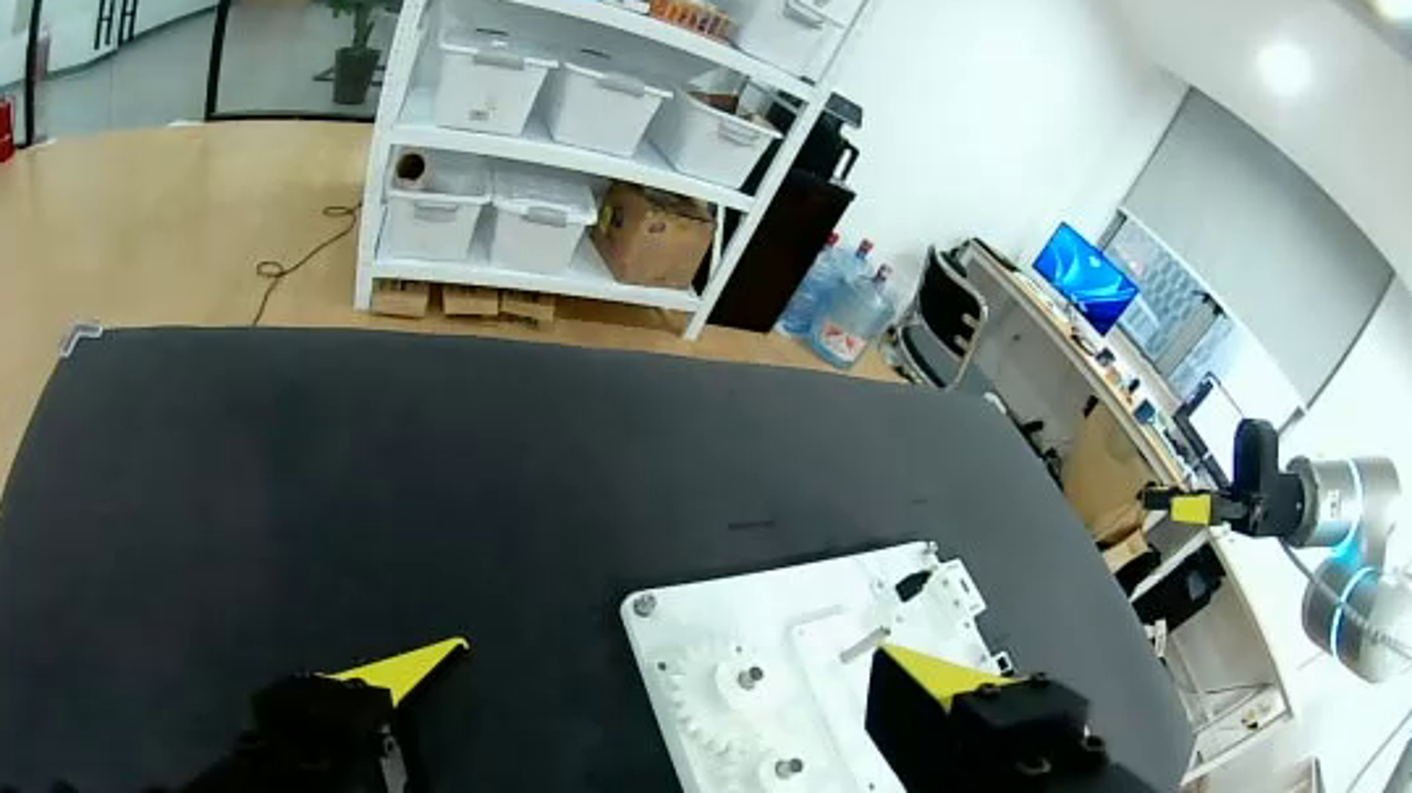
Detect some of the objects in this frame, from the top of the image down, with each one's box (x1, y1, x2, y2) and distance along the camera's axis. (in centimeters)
1. white plastic bin: [435, 29, 558, 136], 103.4 cm
2. white plastic bin: [545, 50, 673, 157], 117.9 cm
3. white plastic bin: [650, 89, 781, 188], 136.5 cm
4. white metal shelf: [388, 89, 754, 212], 103.6 cm
5. white plastic bin: [380, 154, 492, 262], 127.2 cm
6. white plastic bin: [490, 167, 597, 272], 136.6 cm
7. brown cardboard box: [592, 183, 715, 288], 157.1 cm
8. computer monitor: [1035, 222, 1140, 335], 238.1 cm
9. white metal shelf: [375, 230, 699, 311], 159.6 cm
10. large water bottle: [778, 233, 872, 338], 201.0 cm
11. office chair: [885, 249, 988, 390], 123.1 cm
12. large water bottle: [809, 264, 896, 369], 201.7 cm

